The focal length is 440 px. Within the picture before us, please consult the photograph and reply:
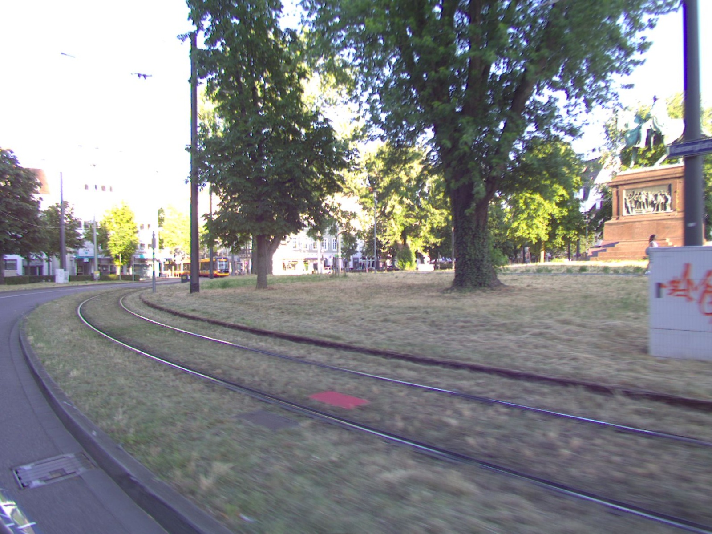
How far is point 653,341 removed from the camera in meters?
6.15

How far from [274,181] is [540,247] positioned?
141 ft

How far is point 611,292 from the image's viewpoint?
1199 centimetres

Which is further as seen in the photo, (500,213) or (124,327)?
(500,213)

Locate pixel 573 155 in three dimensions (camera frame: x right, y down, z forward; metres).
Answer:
(5.08, -2.53, 10.54)

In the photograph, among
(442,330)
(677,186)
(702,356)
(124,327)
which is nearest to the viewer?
(702,356)

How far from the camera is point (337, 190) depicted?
1945 cm

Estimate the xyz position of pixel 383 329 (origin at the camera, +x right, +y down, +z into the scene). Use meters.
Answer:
(0.49, 1.09, 8.10)

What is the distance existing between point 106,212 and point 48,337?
56.9 m

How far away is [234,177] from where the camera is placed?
18.9 m

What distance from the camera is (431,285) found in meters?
17.6

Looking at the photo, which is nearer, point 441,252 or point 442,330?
point 442,330

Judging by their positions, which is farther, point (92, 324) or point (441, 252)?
point (441, 252)

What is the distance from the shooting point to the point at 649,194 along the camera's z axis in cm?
2918

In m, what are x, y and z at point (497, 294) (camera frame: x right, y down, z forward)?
(3.89, 0.74, 12.37)

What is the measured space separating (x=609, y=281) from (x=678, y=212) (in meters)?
17.8

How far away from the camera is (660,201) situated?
28718 mm

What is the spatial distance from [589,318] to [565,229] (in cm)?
4533

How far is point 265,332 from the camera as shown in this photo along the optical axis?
898cm

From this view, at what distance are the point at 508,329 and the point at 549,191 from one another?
24.3 feet

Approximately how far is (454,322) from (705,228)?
4167mm

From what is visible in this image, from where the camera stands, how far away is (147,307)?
16.6 metres

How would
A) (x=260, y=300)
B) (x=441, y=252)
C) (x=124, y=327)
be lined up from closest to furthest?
1. (x=124, y=327)
2. (x=260, y=300)
3. (x=441, y=252)
